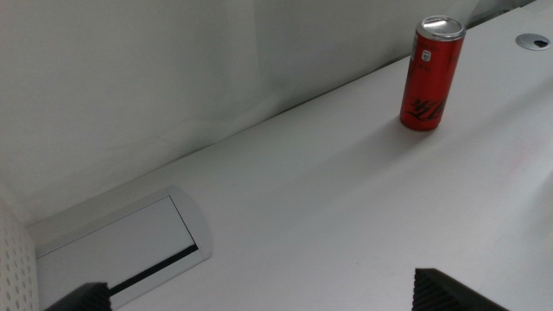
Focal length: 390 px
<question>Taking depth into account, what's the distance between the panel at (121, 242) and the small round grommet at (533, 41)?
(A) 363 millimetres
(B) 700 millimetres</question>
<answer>B</answer>
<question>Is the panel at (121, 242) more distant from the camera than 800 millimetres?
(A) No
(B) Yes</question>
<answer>A</answer>
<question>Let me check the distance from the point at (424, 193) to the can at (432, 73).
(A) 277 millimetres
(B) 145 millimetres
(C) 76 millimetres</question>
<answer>B</answer>
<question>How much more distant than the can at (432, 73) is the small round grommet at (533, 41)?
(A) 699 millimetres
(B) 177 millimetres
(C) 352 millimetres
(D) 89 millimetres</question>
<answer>B</answer>
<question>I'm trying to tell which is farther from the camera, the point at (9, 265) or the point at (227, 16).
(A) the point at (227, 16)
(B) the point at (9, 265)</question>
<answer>A</answer>
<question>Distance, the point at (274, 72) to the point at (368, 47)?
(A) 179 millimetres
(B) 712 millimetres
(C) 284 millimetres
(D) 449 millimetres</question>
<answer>A</answer>
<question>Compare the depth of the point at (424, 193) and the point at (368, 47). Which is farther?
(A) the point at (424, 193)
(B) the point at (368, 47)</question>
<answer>B</answer>
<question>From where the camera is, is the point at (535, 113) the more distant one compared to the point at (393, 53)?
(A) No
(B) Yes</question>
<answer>A</answer>
